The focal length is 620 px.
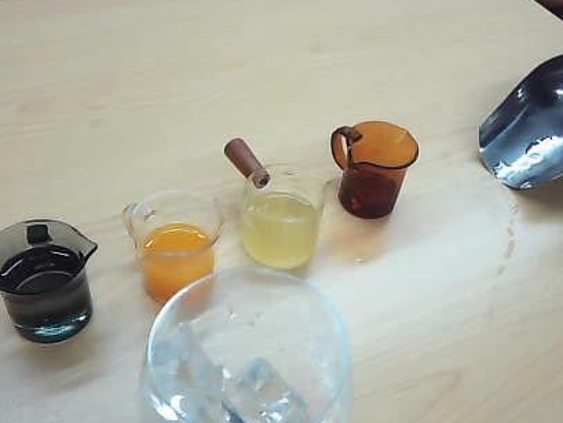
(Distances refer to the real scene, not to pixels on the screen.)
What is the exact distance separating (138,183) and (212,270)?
117 millimetres

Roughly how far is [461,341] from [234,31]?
425mm

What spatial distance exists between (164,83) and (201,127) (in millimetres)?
72

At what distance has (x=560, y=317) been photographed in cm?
47.0

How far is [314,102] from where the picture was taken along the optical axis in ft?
2.048

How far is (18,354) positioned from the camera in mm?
407

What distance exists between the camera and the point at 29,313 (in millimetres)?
392

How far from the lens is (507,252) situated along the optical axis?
51.2cm

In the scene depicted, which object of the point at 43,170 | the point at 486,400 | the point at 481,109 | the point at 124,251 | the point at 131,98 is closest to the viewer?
the point at 486,400

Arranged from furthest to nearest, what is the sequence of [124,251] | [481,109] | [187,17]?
[187,17], [481,109], [124,251]

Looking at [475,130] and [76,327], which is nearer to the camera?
[76,327]

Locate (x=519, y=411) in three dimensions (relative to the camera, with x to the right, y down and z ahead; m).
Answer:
(0.162, 0.136, 0.411)

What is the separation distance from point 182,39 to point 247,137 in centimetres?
16.3

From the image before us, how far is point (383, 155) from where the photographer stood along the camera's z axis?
1.649ft

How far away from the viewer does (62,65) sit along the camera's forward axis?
0.620 meters

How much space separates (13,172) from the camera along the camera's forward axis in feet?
1.693

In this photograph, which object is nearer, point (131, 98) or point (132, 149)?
point (132, 149)

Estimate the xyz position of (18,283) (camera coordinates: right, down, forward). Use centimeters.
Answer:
(-15.9, 4.4, 39.1)

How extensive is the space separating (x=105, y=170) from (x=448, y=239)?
29.0 cm

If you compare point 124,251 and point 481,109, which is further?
point 481,109

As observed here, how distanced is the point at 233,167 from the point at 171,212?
0.118 metres

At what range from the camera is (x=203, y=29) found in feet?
2.265

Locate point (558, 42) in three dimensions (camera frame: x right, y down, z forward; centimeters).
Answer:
(33.9, -20.7, 76.1)
